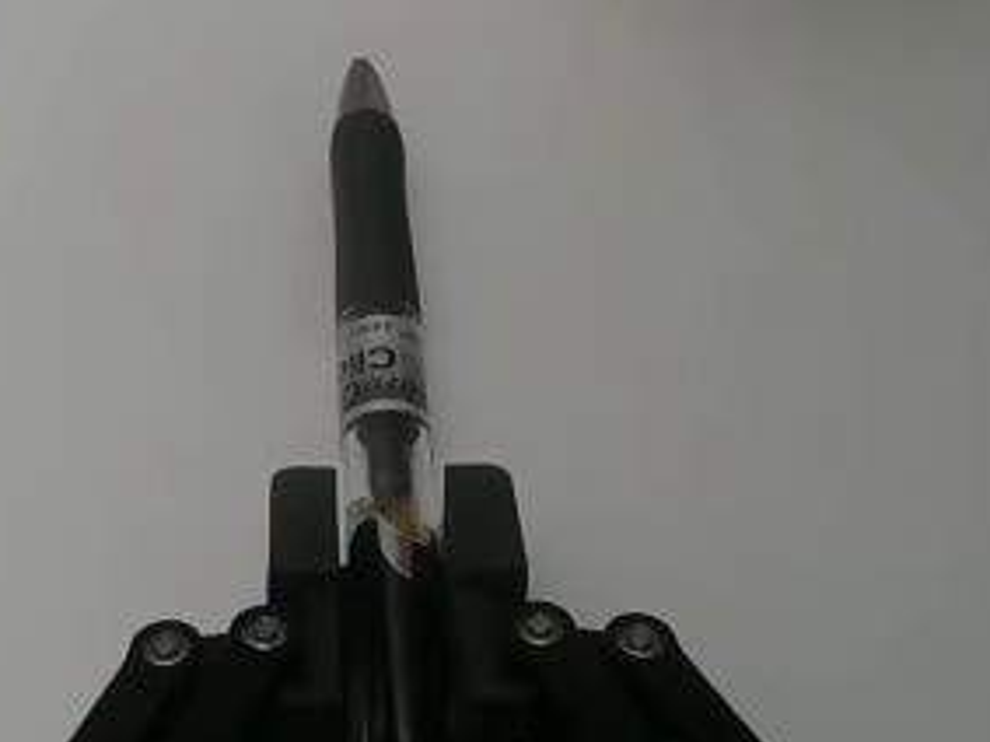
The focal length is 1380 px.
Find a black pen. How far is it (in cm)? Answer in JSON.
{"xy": [393, 495], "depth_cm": 17.4}
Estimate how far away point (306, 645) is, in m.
0.152
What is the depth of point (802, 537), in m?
0.179
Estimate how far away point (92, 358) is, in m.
0.204
